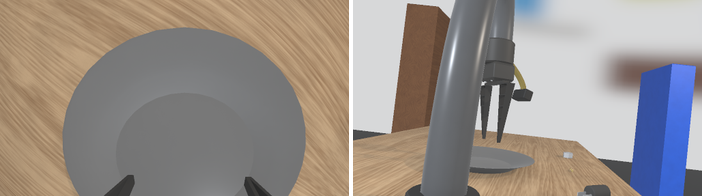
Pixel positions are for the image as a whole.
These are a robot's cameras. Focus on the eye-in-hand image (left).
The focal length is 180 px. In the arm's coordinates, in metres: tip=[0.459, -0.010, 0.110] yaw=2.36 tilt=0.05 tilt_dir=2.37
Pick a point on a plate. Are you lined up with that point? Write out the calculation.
Plate: at (184, 136)
Spot straight below the gripper: (187, 149)
Gap right in the picture: about -0.003 m
Gap up in the picture: about 0.013 m
Picture right, in the arm's axes = (cos(yaw), sin(yaw)) = (cos(2.36), sin(2.36)) = (-0.710, 0.704)
Picture up, in the arm's axes = (-sin(yaw), cos(yaw)) = (-0.704, -0.710)
Move = gap right * picture right + gap up * picture up = -0.003 * (-0.710, 0.704) + 0.013 * (-0.704, -0.710) = (-0.007, -0.011) m
New position = tip + move = (0.459, -0.010) + (-0.007, -0.011) = (0.452, -0.021) m
Distance to move = sqrt((-0.007)^2 + (-0.011)^2) = 0.013 m
Lined up (within 0.02 m)? 0.013 < 0.02, so yes
